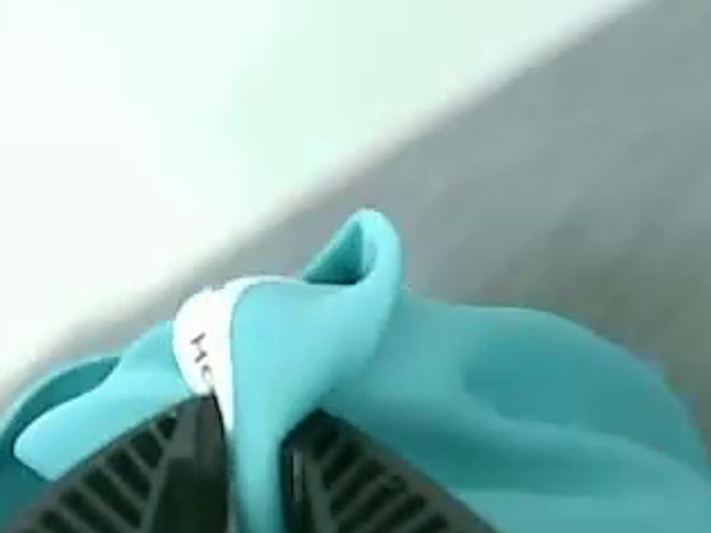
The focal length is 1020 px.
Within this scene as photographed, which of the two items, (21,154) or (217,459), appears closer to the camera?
(217,459)

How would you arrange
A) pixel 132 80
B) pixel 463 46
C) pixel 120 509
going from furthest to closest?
1. pixel 463 46
2. pixel 132 80
3. pixel 120 509

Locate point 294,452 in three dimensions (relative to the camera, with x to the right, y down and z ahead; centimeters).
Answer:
(-0.7, 2.2, 12.2)

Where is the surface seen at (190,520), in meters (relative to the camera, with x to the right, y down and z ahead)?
(-0.019, 0.030, 0.118)

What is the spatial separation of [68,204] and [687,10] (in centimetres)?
29.6

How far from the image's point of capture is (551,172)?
1.500ft

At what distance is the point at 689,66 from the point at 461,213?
119mm

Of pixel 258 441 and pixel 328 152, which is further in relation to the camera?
pixel 328 152

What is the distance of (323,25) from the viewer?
440 millimetres

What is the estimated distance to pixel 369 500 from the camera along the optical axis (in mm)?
111

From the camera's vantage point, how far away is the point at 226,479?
0.12 m

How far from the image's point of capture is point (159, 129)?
17.46 inches

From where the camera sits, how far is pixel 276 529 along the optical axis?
0.404 feet

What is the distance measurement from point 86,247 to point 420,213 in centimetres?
15.6

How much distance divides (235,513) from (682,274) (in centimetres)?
31.9

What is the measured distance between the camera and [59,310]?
487mm

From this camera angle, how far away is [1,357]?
49.2cm

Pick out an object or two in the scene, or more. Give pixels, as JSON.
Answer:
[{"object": "teal shirt", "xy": [551, 477]}, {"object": "white label strip", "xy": [208, 351]}]
